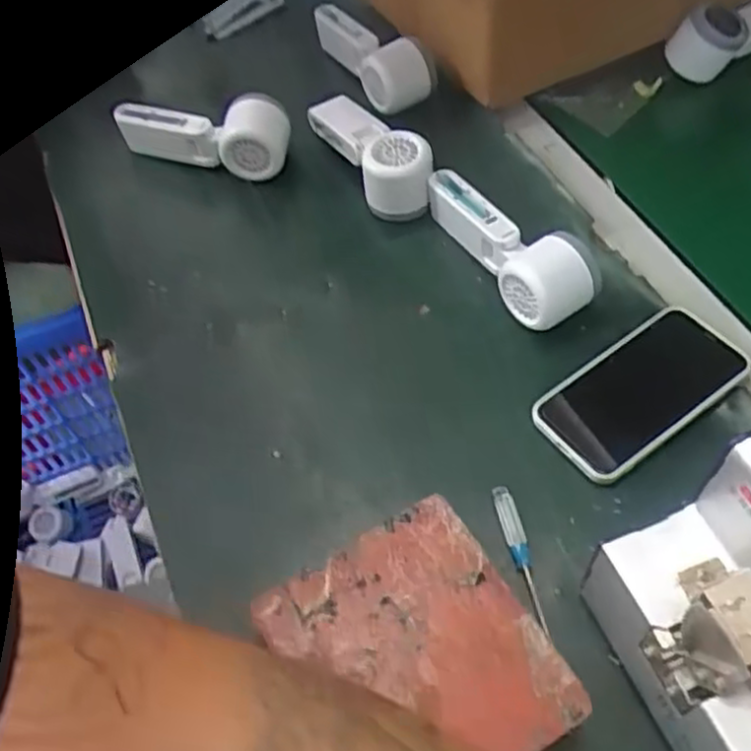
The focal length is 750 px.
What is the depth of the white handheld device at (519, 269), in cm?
58.1
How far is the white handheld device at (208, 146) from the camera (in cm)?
69.7
